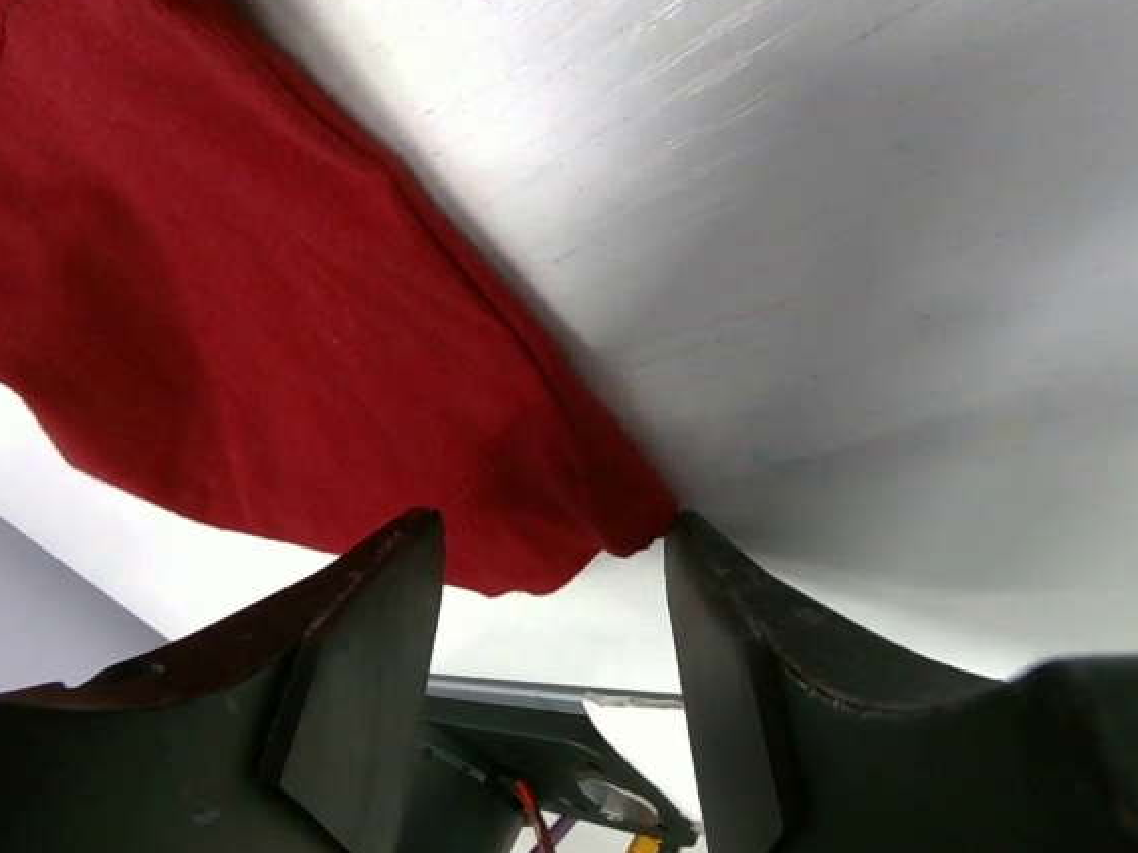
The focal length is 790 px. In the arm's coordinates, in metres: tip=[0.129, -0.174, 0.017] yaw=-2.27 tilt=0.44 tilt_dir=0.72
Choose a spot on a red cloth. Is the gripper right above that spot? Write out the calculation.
Red cloth: at (226, 301)
Going straight down, the gripper lands at: (556, 509)
Offset right in the picture ≈ -0.070 m
Offset up in the picture ≈ 0.027 m
Picture right, in the arm's axes = (cos(yaw), sin(yaw)) = (cos(-2.27), sin(-2.27)) = (-0.644, -0.765)
Picture up, in the arm's axes = (-sin(yaw), cos(yaw)) = (0.765, -0.644)
Move = offset right * picture right + offset up * picture up = -0.070 * (-0.644, -0.765) + 0.027 * (0.765, -0.644) = (0.066, 0.036) m
New position = tip + move = (0.129, -0.174) + (0.066, 0.036) = (0.195, -0.138) m
Distance to move = sqrt(0.066^2 + 0.036^2) = 0.075 m
Lined up (within 0.02 m)? 0.075 >= 0.02, so no
